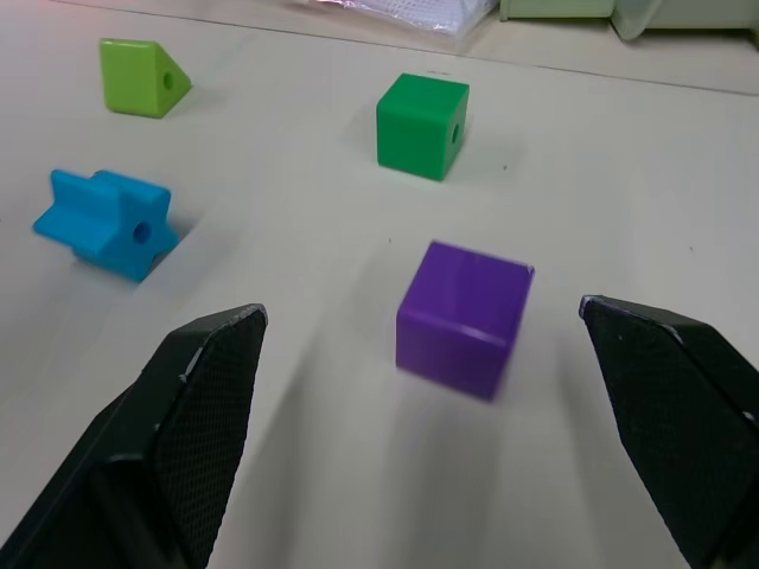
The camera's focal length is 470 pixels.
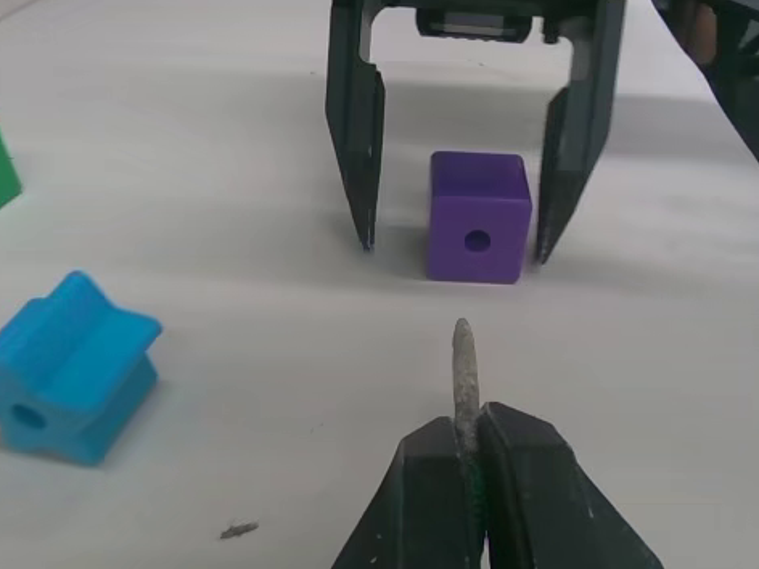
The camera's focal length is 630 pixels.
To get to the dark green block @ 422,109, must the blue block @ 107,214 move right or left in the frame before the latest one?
right
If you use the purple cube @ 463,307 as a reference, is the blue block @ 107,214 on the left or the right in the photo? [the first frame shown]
left
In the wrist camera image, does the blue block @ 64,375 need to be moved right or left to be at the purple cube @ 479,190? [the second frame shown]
right
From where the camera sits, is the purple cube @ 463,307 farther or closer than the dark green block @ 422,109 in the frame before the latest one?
closer
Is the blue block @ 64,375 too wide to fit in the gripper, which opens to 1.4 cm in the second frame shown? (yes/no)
yes
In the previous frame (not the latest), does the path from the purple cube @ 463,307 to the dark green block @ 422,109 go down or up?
up
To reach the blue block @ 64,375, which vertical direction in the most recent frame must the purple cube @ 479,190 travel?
down
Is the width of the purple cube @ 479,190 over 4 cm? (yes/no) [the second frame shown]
no
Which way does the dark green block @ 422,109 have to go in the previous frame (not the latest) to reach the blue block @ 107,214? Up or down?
down
